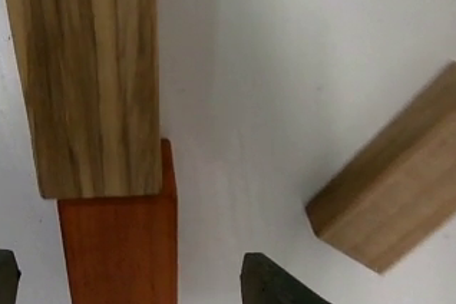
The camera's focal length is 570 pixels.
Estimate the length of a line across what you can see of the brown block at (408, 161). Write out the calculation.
Physical span ≈ 3.1 cm
Endpoints: (380, 131), (455, 211)
Span in pixels = sqrt((455 - 380)^2 + (211 - 131)^2) = 110 px
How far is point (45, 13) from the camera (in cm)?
11.1
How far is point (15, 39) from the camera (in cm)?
11.4
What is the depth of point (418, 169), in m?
0.151
